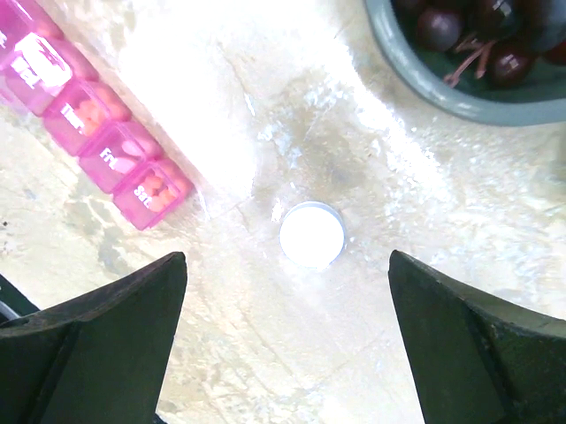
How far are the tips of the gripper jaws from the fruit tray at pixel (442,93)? About 90 millimeters
